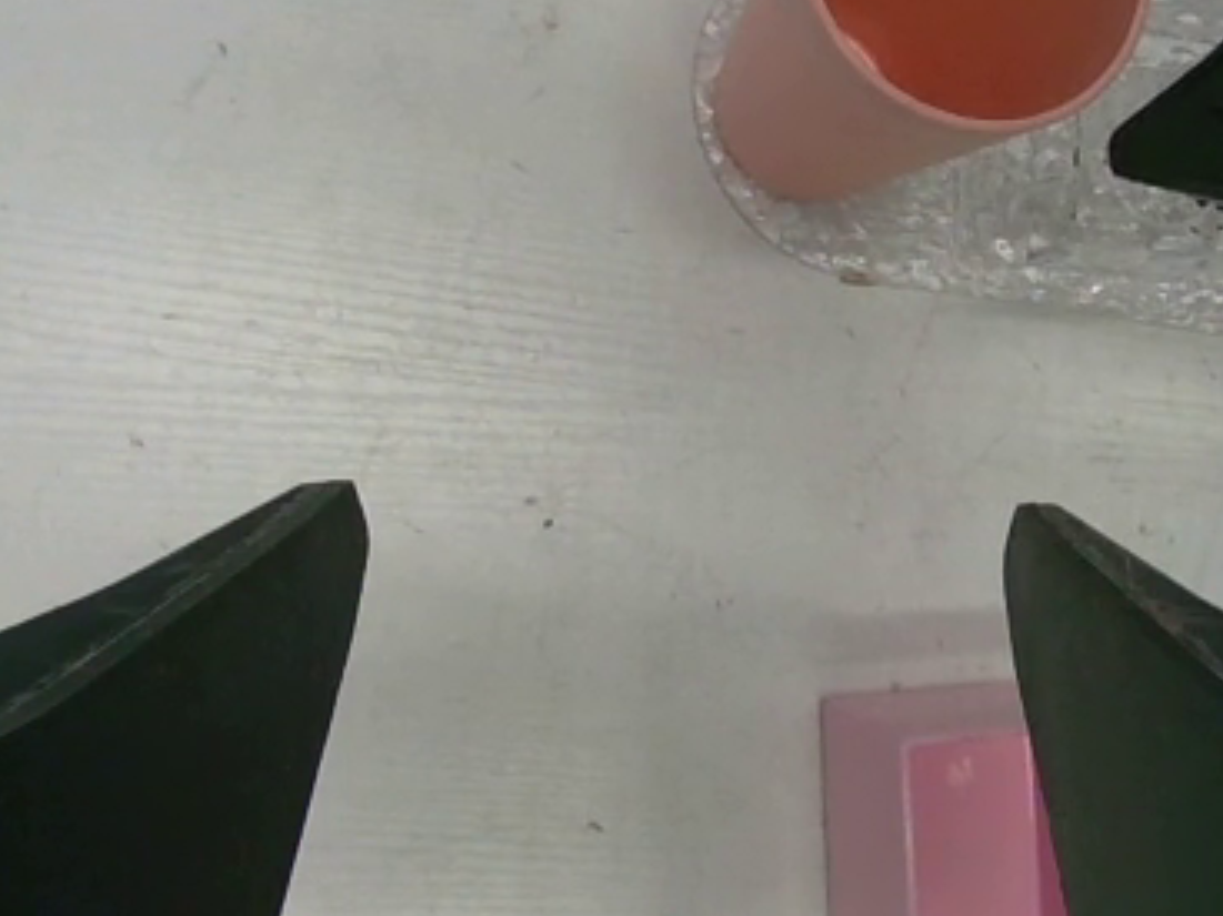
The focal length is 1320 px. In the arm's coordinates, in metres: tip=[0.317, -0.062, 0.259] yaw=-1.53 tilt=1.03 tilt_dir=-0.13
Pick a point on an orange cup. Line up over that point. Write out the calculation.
Orange cup: pixel (948, 1)
Spot straight below the gripper: (496, 532)
Gap right in the image ≈ 0.118 m
Gap up in the image ≈ 0.151 m
Image right, in the arm's axes = (cos(yaw), sin(yaw)) = (cos(-1.53), sin(-1.53)) = (0.041, -0.999)
Image up, in the arm's axes = (-sin(yaw), cos(yaw)) = (0.999, 0.041)
Move = gap right * image right + gap up * image up = 0.118 * (0.041, -0.999) + 0.151 * (0.999, 0.041) = (0.156, -0.112) m
New position = tip + move = (0.317, -0.062) + (0.156, -0.112) = (0.473, -0.174) m
Length of the move = sqrt(0.156^2 + (-0.112)^2) = 0.192 m
Already lined up (within 0.02 m)? 0.192 >= 0.02, so no
